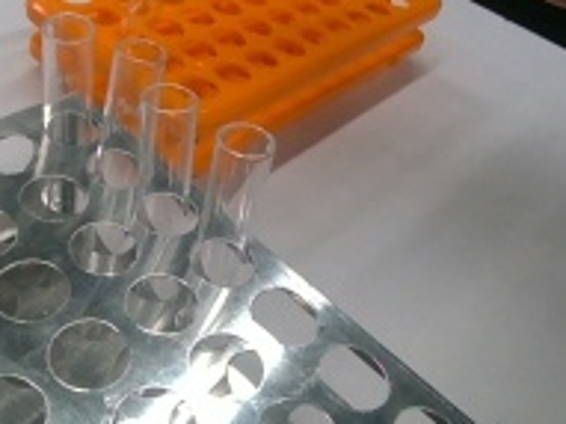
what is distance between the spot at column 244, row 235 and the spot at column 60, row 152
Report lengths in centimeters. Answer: 6.3
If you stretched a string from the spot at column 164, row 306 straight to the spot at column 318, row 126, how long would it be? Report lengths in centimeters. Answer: 22.4
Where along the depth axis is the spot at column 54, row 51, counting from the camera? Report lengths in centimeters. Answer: 17.5
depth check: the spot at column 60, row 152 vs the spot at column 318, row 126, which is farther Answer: spot at column 318, row 126
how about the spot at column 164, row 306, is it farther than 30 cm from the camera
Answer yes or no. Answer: No
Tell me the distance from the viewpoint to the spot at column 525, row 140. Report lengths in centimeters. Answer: 41.7
